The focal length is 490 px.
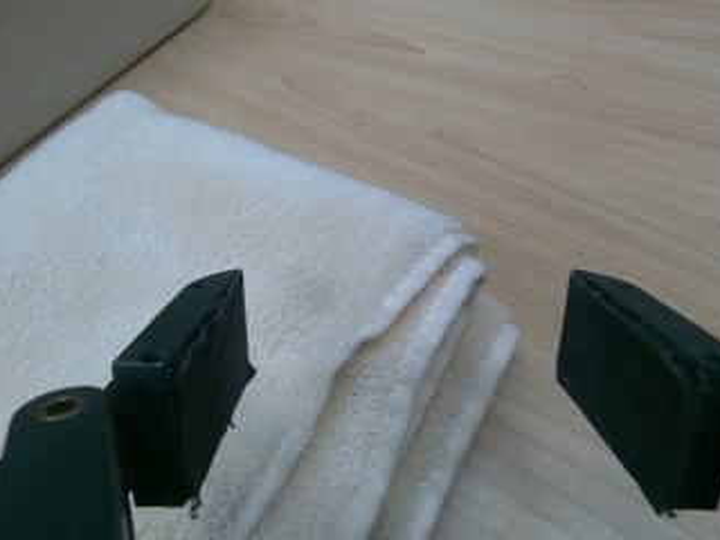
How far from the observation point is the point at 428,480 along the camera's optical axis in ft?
0.402

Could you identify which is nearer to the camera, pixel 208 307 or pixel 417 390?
pixel 208 307

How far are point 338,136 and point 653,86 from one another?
144 millimetres

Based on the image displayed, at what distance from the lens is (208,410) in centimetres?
7.6

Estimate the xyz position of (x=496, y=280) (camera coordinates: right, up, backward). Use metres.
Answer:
(0.049, -0.004, -0.174)

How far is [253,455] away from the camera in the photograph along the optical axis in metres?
0.109

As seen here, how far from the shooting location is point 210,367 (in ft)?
0.251

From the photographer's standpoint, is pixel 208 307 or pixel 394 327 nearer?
pixel 208 307

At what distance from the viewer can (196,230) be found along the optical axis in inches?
5.47

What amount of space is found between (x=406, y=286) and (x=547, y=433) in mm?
67

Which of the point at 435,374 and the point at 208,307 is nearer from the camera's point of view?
the point at 208,307

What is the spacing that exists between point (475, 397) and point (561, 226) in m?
0.087

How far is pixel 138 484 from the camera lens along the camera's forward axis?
0.067 m

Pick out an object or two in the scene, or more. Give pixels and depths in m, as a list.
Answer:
- stacked folded layers (448, 338): 0.126 m

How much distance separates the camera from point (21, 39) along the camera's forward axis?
0.227 meters

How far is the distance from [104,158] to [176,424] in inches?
4.48

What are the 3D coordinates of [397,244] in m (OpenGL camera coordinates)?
(0.010, 0.007, -0.125)

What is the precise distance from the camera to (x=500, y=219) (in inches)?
7.44
